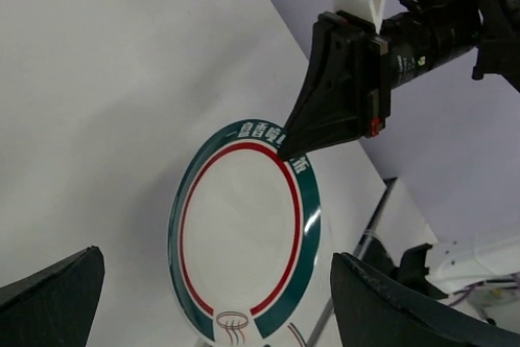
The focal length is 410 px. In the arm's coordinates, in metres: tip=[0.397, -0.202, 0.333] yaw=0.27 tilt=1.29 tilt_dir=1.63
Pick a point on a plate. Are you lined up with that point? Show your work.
Plate: pixel (245, 233)
Spot straight below the gripper: (25, 313)
Offset right in the image ≈ 0.149 m
Offset up in the image ≈ 0.075 m
Image right, in the arm's axes = (cos(yaw), sin(yaw)) = (cos(0.27), sin(0.27)) = (0.964, 0.267)
Image up, in the arm's axes = (-sin(yaw), cos(yaw)) = (-0.267, 0.964)
Move = offset right · image right + offset up · image up = 0.149 · (0.964, 0.267) + 0.075 · (-0.267, 0.964) = (0.124, 0.112) m
Target = tip + move = (0.397, -0.202) + (0.124, 0.112) = (0.521, -0.090) m
Distance to move = √(0.124² + 0.112²) = 0.167 m
Lined up (within 0.02 m)? 0.167 ≥ 0.02, so no
